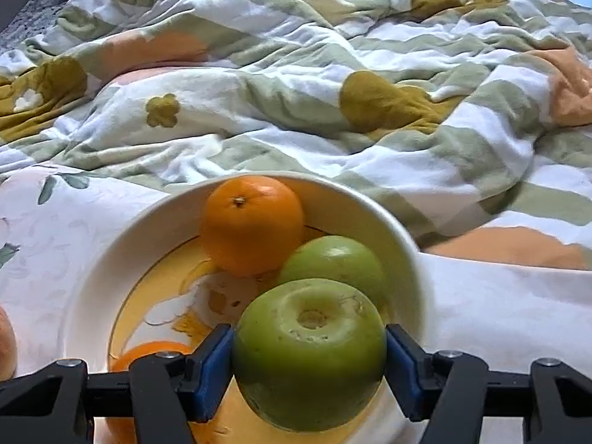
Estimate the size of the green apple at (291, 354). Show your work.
Real span ~ 4.2 cm
Endpoints: (232, 354), (385, 354)
Span in the image = 385 - 232 = 153 px
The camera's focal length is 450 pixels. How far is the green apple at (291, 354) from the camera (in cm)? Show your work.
Depth = focal length * real span / span in the image = 450 * 4.2 / 153 = 12.4 cm
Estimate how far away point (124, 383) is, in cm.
8.9
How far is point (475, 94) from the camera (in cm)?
57.0
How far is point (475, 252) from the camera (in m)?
0.439
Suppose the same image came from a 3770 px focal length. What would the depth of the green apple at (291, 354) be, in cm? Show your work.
Depth = focal length * real span / span in the image = 3770 * 4.2 / 153 = 103.5 cm
